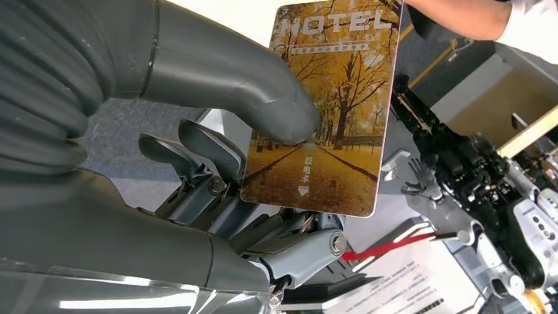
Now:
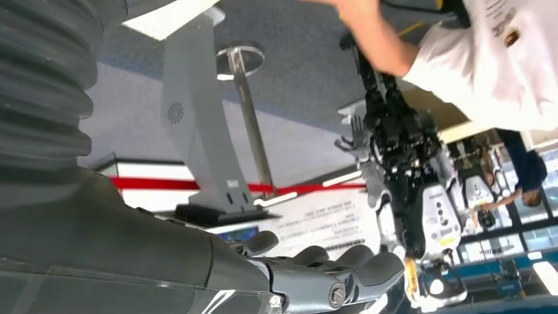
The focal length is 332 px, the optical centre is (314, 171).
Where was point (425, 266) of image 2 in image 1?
[550, 292]
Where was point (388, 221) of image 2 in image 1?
[490, 252]
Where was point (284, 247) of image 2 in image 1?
out of view
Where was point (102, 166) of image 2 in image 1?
hidden
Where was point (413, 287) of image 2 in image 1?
out of view
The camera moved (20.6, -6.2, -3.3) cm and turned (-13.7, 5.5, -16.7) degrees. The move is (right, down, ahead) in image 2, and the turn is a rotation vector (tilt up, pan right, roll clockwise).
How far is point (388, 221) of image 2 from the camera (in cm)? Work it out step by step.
Match in image 1: (490, 252)
Lens distortion: small
Corrected for the turn = (490, 252) rotated by (13.7, -5.5, 16.7) degrees = (428, 209)
Disparity in x = 428 − 388 = 40 px
Pixels from centre = 428 − 314 = 114 px
Depth = (focal length × move right − pixels from centre × move ahead) ÷ disparity = (332 × 20.6 − 114 × (-3.3)) ÷ 40 = (6839.2 − (-376.2)) ÷ 40 = 7215.4 ÷ 40 = 180.4 cm
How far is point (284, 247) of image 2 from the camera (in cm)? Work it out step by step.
Match in image 1: out of view, so can't triangulate
Depth ≈ 822.3 cm
